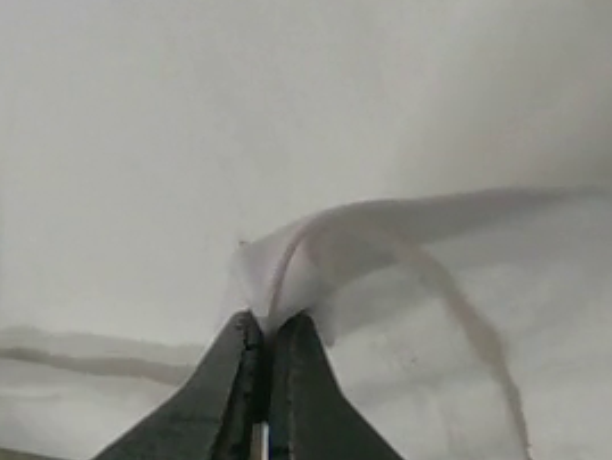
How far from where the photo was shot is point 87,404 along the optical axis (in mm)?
442

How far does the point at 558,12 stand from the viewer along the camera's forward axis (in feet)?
0.67

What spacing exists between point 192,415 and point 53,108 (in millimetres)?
277

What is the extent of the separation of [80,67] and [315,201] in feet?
0.36

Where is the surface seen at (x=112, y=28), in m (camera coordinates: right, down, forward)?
(-0.067, -0.069, 0.307)

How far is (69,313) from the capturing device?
42.0 cm

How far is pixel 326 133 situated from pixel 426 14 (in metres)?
0.05

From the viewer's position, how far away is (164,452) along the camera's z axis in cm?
8.8

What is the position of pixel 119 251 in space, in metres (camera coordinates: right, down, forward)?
(-0.077, 0.009, 0.368)

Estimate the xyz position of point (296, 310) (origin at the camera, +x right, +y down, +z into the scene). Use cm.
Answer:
(-0.2, 1.3, 14.7)

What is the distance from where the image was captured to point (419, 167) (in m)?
0.25

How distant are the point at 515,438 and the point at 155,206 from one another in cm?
15.5

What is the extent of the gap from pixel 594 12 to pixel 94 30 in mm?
181

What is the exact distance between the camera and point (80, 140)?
348 millimetres

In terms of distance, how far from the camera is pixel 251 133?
287mm

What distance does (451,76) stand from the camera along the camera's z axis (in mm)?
230

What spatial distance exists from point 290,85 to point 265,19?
21 mm

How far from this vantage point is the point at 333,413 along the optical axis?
0.323 ft
